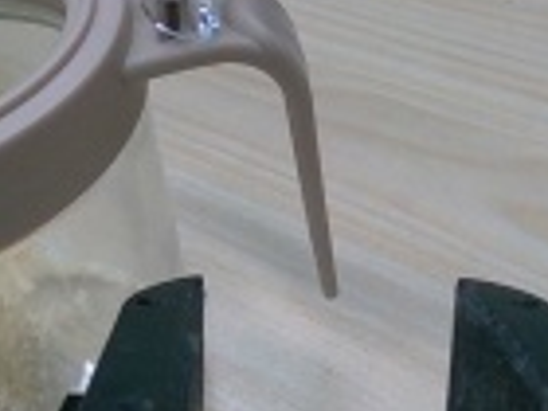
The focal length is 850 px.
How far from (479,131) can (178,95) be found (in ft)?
0.31

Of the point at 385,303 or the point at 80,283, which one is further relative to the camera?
the point at 385,303

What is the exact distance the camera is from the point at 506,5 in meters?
0.30

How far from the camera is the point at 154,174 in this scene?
15.1 centimetres

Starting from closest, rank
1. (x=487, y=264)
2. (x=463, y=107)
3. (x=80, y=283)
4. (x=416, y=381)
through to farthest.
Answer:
(x=80, y=283) → (x=416, y=381) → (x=487, y=264) → (x=463, y=107)

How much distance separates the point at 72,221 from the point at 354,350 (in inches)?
3.57

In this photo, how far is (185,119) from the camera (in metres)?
0.27

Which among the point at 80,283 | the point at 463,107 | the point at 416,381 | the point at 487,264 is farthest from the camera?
the point at 463,107

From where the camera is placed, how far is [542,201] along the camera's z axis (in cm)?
23.0

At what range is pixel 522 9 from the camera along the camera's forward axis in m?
0.30

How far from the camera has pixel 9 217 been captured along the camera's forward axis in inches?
4.64

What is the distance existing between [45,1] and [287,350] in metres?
0.10

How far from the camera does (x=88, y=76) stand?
0.400 ft

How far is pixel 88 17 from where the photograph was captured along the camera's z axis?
0.13 metres

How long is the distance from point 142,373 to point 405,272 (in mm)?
142

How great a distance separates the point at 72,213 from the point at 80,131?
13 mm

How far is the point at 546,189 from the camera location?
233 millimetres

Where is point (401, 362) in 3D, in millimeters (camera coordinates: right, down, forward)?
(29, 36, 194)

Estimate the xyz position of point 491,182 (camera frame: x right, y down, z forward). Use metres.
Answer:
(0.060, -0.006, 0.237)

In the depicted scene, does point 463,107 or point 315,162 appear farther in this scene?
point 463,107

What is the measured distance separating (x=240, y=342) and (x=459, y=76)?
0.12 meters

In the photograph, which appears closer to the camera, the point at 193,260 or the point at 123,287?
the point at 123,287

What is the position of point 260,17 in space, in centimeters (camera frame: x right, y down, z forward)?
(-0.2, -2.9, 13.6)
